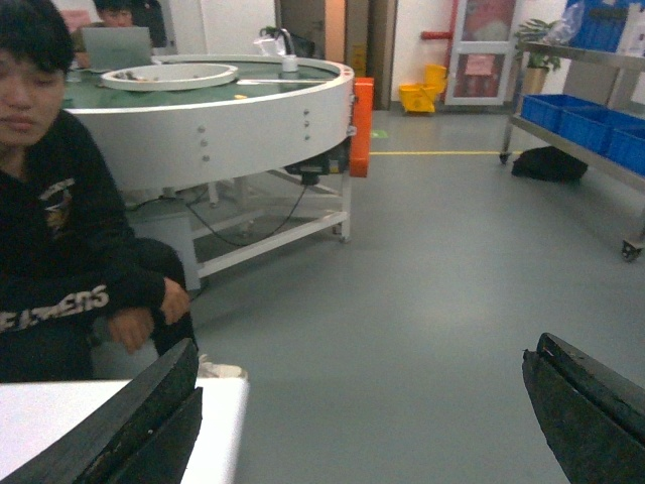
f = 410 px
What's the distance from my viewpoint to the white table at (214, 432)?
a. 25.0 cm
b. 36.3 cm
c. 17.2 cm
b
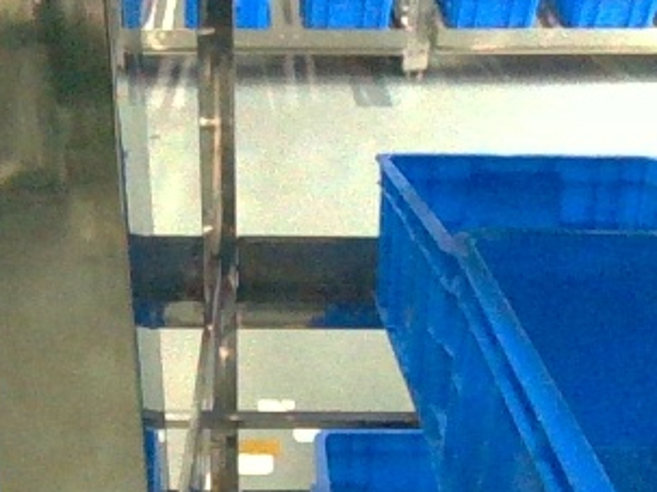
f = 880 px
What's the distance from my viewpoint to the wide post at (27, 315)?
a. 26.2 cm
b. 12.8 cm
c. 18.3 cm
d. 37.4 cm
c
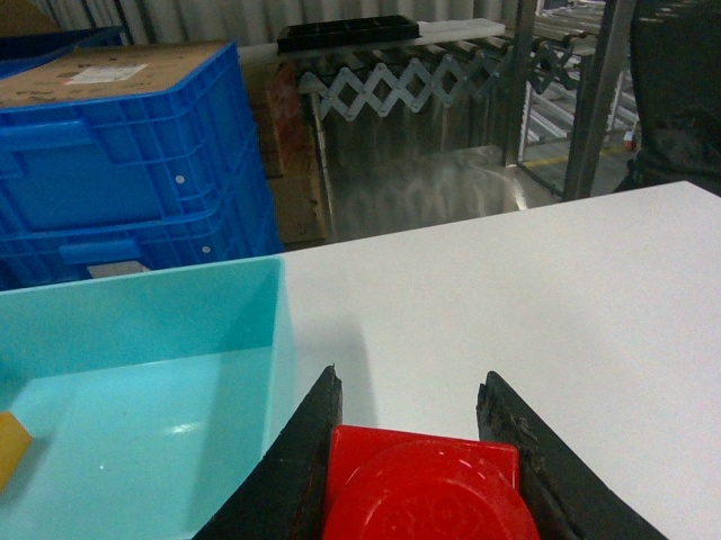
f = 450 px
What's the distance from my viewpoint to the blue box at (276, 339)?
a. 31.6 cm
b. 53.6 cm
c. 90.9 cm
a
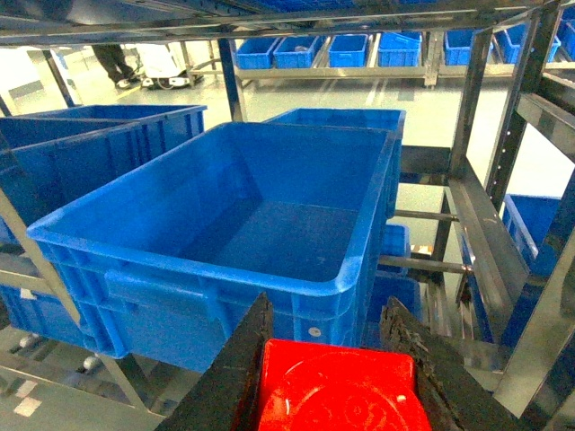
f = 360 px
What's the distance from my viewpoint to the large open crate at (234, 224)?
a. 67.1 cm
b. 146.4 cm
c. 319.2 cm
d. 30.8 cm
a
